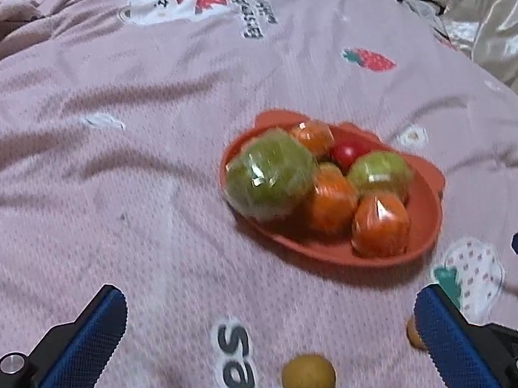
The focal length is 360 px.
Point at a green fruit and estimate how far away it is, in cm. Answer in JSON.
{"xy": [270, 176], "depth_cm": 18.5}
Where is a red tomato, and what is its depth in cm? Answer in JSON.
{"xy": [345, 153], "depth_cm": 26.6}
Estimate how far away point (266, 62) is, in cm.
34.9
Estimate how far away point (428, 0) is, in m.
1.38
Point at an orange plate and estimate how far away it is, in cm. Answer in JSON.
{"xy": [426, 187], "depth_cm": 24.9}
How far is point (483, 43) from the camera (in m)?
1.15
